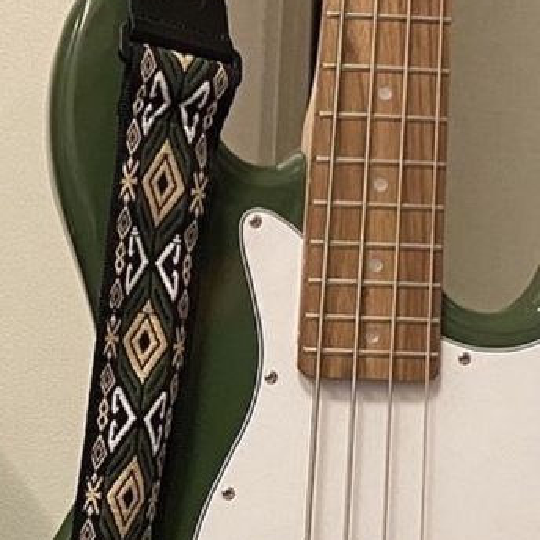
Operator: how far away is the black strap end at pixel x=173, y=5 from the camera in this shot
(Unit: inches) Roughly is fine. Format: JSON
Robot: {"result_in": 44}
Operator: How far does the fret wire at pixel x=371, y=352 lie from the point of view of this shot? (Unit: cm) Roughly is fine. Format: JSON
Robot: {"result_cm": 114}
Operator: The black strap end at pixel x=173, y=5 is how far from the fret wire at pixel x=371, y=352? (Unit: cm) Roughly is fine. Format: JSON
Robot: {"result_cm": 18}
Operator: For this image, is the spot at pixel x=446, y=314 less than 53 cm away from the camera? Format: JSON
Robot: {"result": false}
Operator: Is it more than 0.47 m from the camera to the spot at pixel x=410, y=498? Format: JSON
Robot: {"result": true}
